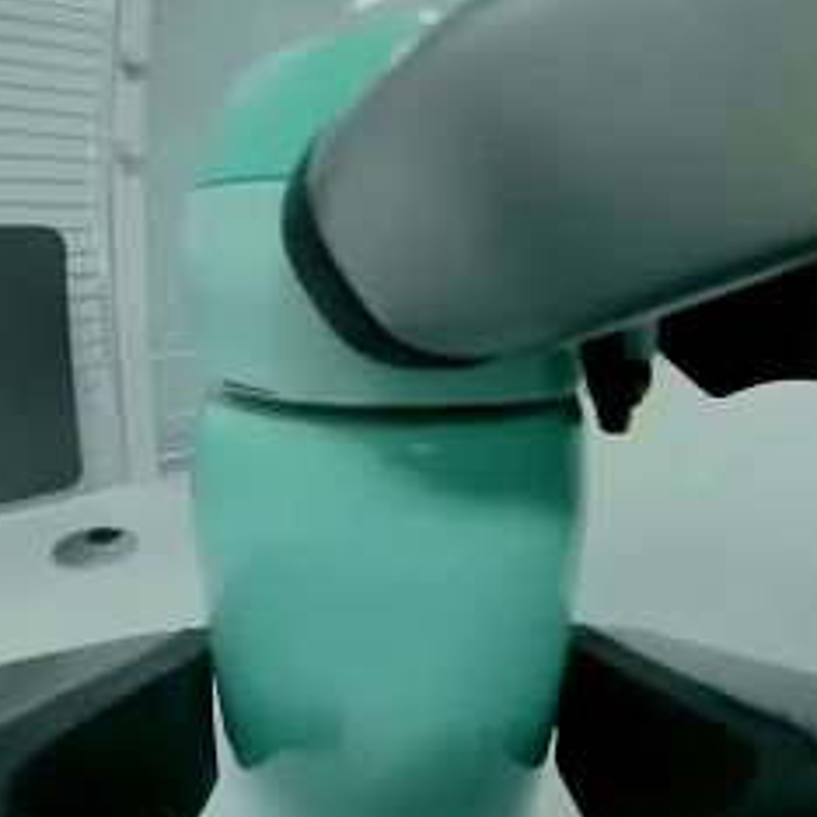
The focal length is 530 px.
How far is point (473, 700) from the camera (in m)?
0.063
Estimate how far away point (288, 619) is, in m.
0.062
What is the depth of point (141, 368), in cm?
50.6
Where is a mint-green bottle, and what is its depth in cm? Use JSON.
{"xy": [385, 521], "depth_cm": 5.6}
